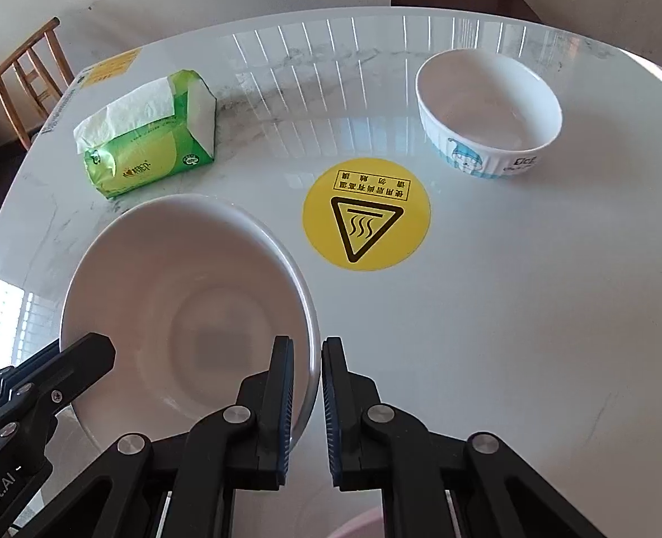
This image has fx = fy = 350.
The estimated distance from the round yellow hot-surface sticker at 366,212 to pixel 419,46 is 0.23 metres.
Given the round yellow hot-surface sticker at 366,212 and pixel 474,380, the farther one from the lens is the round yellow hot-surface sticker at 366,212.
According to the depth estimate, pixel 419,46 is 0.32 metres from the camera.
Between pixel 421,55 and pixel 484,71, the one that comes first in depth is pixel 484,71.
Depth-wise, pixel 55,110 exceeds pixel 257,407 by 0.36 metres.
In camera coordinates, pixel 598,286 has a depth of 0.21 metres.
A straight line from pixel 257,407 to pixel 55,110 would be 0.70 metres long.
